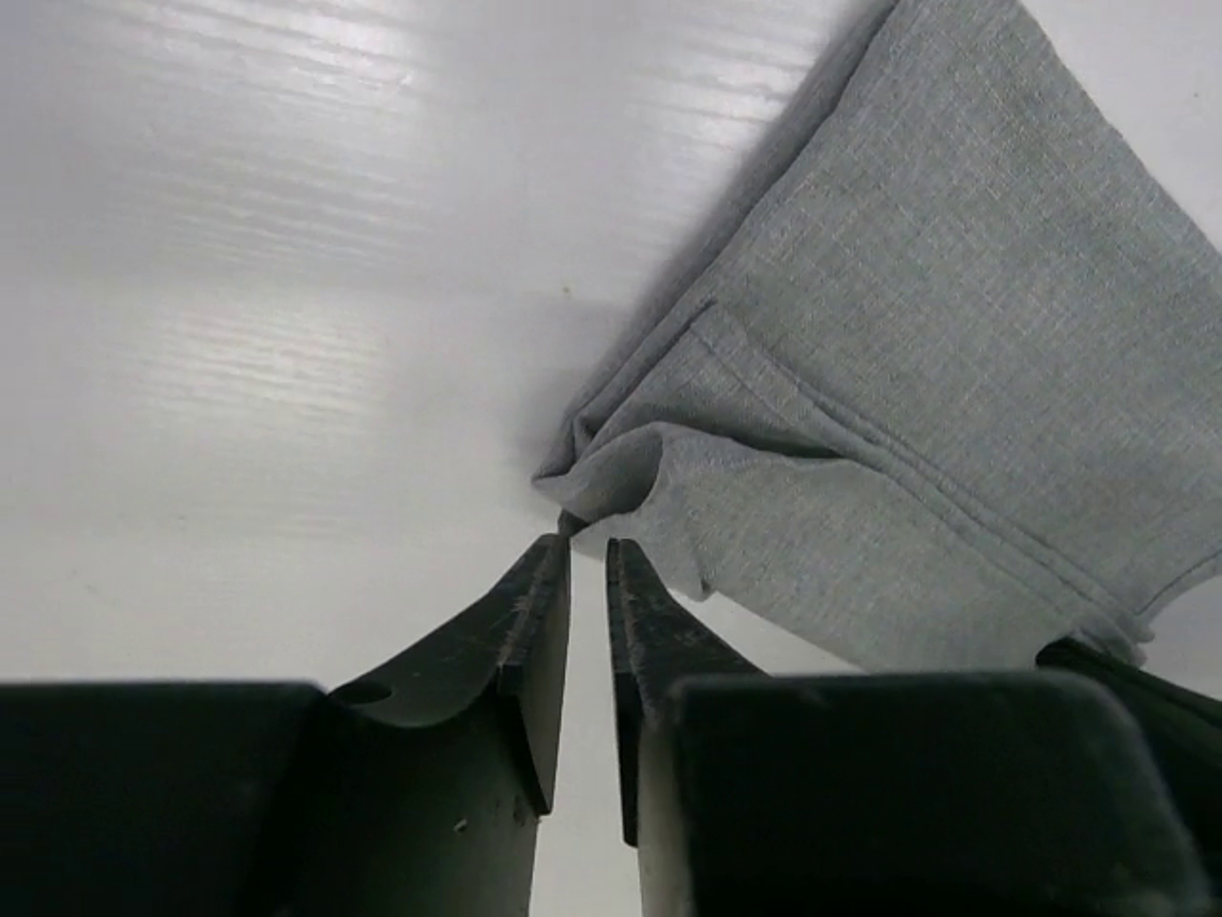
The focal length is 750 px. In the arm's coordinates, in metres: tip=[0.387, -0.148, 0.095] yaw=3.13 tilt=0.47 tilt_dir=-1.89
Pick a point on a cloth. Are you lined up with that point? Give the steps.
Cloth: pixel (913, 425)
Where the gripper would land: (554, 407)
Gap right in the picture: about 0.116 m
Gap up in the picture: about -0.014 m
Picture right, in the arm's axes = (cos(yaw), sin(yaw)) = (cos(3.13), sin(3.13)) = (-1.000, 0.012)
Picture up, in the arm's axes = (-sin(yaw), cos(yaw)) = (-0.012, -1.000)
Move = gap right * picture right + gap up * picture up = 0.116 * (-1.000, 0.012) + (-0.014) * (-0.012, -1.000) = (-0.116, 0.015) m
New position = tip + move = (0.387, -0.148) + (-0.116, 0.015) = (0.271, -0.133) m
Distance to move = sqrt((-0.116)^2 + 0.015^2) = 0.117 m
Lined up (within 0.02 m)? 0.117 >= 0.02, so no
